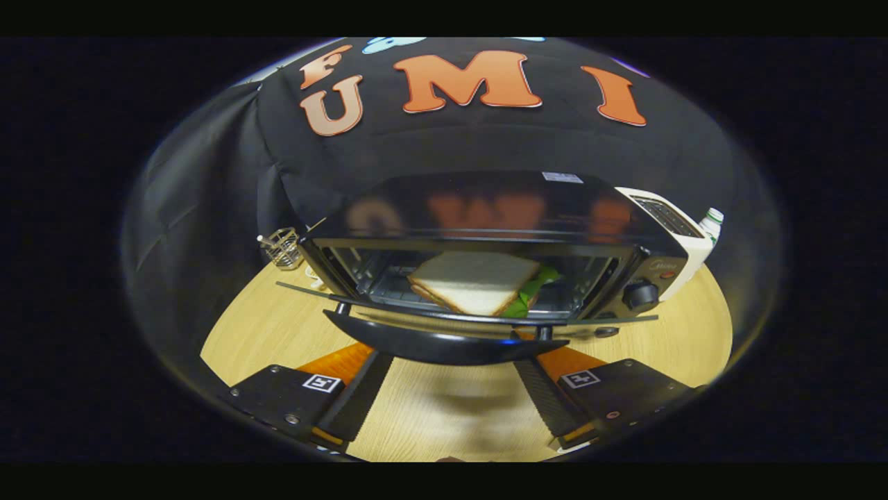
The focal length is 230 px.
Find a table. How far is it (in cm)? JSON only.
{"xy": [263, 326], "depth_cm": 36.7}
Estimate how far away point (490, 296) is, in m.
0.232
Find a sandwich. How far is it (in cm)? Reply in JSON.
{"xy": [472, 281], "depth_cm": 25.6}
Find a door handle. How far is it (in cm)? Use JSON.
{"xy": [444, 344], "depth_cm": 9.0}
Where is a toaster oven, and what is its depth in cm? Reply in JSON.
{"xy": [499, 236], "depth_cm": 16.4}
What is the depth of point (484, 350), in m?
0.090
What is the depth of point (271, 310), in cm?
41.5
